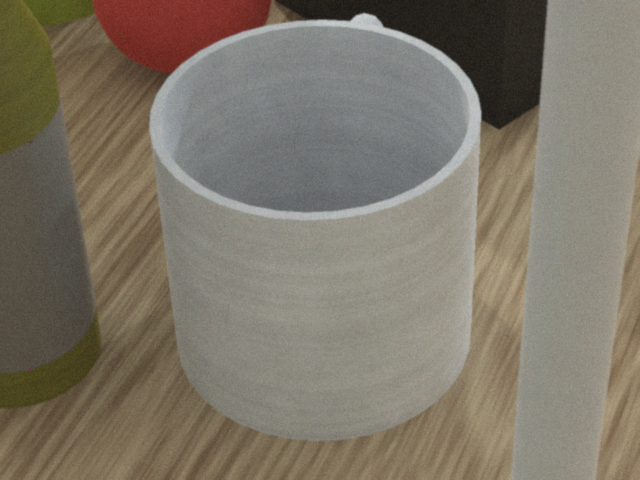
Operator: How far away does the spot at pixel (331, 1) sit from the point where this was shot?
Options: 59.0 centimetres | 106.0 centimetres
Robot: 59.0 centimetres
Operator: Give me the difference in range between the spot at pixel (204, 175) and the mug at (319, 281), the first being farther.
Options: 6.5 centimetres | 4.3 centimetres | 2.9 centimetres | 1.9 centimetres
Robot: 6.5 centimetres
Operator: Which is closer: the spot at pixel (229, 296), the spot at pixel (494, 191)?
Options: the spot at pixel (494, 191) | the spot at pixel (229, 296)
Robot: the spot at pixel (229, 296)
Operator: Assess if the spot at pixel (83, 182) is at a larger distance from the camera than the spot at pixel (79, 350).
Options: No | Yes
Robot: Yes
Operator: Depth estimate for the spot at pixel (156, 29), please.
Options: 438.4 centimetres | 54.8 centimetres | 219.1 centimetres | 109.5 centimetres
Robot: 54.8 centimetres
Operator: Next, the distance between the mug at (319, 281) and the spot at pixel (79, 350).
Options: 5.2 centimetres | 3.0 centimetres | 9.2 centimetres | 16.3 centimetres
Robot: 9.2 centimetres
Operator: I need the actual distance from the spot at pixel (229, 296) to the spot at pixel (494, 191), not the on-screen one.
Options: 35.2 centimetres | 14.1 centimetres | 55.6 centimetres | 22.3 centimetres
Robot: 14.1 centimetres
